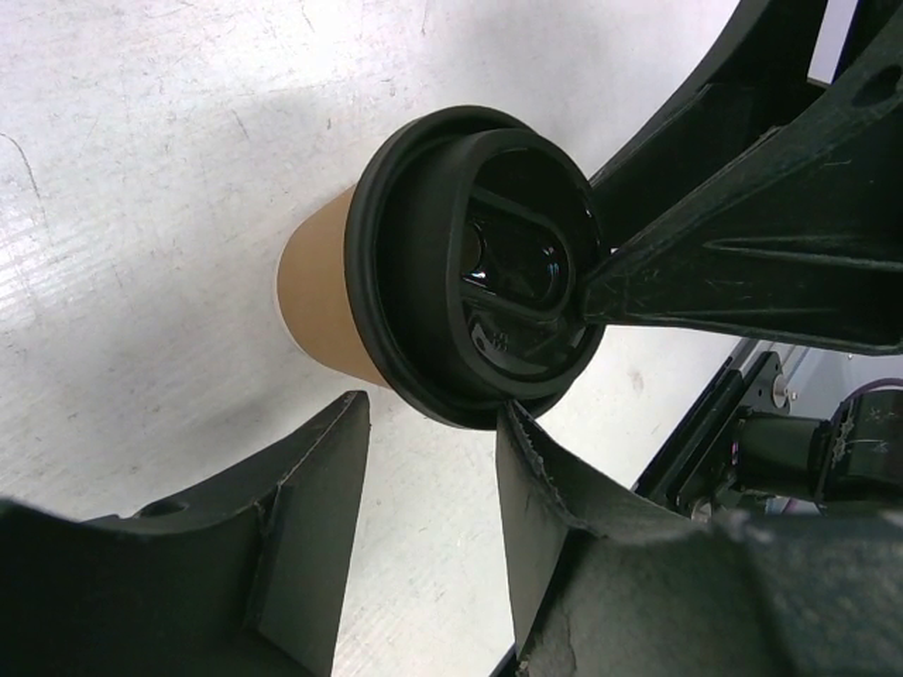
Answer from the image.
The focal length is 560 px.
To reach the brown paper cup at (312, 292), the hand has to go left.
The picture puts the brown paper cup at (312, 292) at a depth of 0.174 metres.
